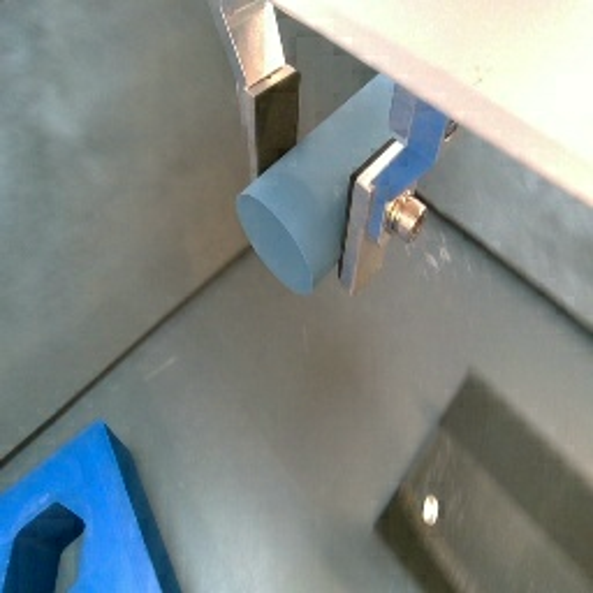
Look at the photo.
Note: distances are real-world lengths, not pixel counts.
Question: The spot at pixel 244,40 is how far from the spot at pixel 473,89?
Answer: about 9.1cm

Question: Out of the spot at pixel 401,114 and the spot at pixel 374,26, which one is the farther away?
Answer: the spot at pixel 401,114

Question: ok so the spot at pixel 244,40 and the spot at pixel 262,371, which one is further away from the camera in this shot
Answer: the spot at pixel 262,371

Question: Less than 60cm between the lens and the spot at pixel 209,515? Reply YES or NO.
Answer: YES

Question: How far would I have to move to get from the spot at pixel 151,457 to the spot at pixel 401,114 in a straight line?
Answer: about 25.3cm

